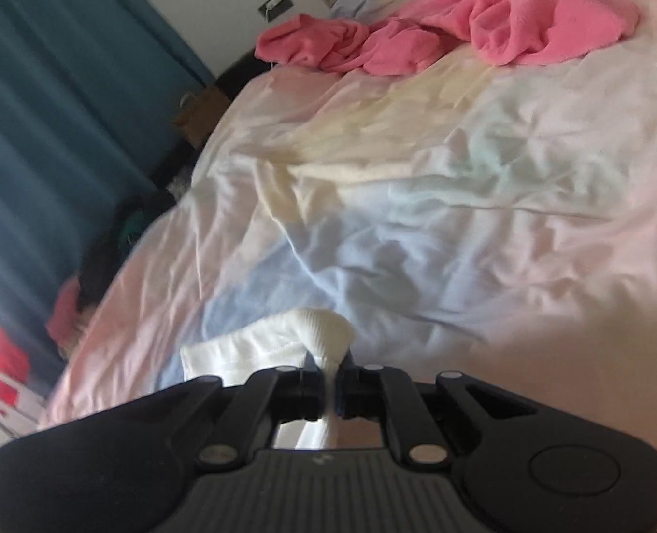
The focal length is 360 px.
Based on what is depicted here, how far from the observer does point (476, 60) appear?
41.7 cm

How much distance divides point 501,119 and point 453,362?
26.6cm

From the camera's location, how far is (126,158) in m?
1.438

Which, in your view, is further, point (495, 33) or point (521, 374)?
point (495, 33)

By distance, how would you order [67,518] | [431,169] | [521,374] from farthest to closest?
[431,169], [521,374], [67,518]

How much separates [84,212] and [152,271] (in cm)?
119.0

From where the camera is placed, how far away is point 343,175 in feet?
1.409

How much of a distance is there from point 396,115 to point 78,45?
1740 mm

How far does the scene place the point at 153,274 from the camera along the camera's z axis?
53.5 cm

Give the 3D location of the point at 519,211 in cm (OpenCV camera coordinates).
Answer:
(15.2, -4.4, 25.6)

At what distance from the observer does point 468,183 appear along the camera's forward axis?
1.009ft

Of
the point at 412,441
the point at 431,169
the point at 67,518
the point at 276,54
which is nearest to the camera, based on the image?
the point at 67,518

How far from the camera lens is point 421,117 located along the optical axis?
0.415 metres

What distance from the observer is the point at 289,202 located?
45.8 centimetres

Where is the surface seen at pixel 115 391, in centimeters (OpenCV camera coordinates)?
(-29.8, 17.5, 41.8)

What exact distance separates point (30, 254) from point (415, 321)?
67.07 inches

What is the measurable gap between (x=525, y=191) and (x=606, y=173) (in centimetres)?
7.5

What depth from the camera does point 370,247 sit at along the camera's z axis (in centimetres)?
32.9

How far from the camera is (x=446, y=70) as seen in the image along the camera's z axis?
450 millimetres

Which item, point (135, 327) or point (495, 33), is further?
point (135, 327)

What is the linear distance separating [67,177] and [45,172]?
0.388 ft

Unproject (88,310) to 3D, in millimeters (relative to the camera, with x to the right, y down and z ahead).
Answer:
(-908, 167, 1132)
